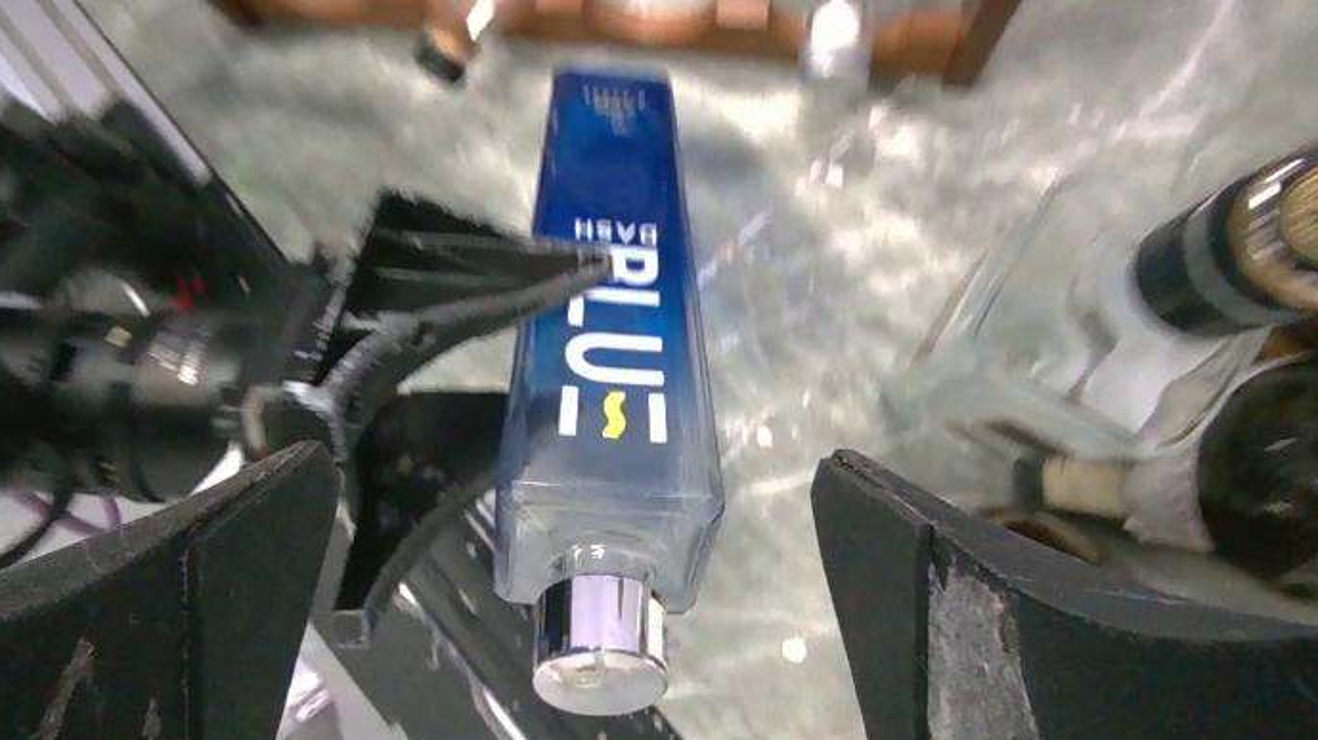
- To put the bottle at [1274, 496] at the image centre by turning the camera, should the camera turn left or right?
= right
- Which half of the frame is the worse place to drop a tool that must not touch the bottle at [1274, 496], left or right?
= right
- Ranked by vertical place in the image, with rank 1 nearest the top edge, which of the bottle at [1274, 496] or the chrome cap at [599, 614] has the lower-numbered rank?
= the bottle
